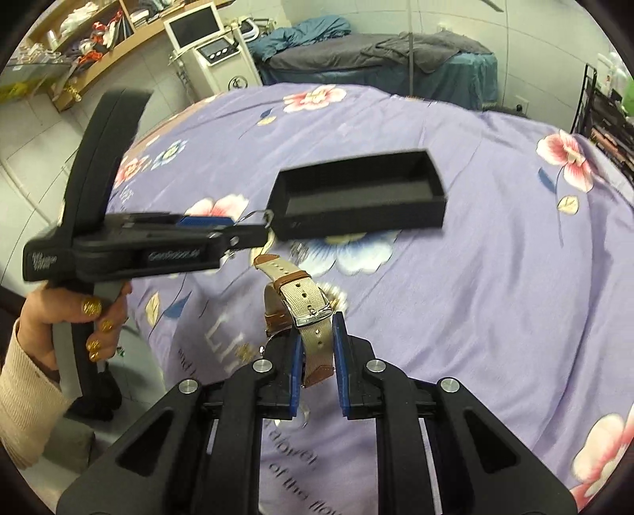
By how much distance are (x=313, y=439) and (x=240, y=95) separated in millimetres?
973

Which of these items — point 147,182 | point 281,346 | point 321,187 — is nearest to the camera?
point 281,346

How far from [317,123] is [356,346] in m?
0.466

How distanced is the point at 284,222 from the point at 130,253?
18.5 centimetres

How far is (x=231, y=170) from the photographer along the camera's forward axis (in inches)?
16.38

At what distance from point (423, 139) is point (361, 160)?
14.7 cm

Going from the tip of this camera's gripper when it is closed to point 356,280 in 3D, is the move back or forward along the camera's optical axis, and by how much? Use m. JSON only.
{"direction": "forward", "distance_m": 0.104}

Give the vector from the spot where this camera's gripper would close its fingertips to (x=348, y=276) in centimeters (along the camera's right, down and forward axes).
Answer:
(3.1, -1.7, 10.9)

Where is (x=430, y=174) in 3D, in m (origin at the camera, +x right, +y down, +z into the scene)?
(0.140, -0.099, 0.263)

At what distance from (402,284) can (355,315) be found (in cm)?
5.3

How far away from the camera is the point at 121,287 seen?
0.386ft

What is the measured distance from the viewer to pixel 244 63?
1106mm

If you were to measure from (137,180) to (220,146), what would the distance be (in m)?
0.311

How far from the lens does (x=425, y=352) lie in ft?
0.554

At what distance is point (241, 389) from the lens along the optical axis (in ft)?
0.210

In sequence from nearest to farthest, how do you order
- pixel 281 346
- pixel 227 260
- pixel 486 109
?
1. pixel 281 346
2. pixel 227 260
3. pixel 486 109

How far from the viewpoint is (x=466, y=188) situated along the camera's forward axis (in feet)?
0.837

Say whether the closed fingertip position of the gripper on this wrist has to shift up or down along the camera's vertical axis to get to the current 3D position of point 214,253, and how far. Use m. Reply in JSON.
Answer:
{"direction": "up", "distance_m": 0.038}

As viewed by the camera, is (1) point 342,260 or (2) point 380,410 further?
(1) point 342,260

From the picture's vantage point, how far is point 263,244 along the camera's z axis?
0.191 metres

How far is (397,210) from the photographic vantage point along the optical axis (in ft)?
0.753

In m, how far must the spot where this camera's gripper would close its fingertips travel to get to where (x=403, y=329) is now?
0.096

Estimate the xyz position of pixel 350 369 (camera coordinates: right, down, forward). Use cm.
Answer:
(1.2, 3.9, 7.8)

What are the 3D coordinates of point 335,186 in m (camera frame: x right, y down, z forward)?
(0.027, -0.094, 0.321)

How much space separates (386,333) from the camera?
19.0 centimetres

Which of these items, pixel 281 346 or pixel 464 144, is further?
pixel 464 144
